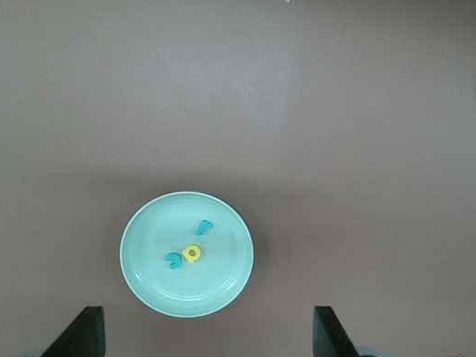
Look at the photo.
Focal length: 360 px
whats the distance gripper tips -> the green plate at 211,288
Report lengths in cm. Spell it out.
forty-one centimetres

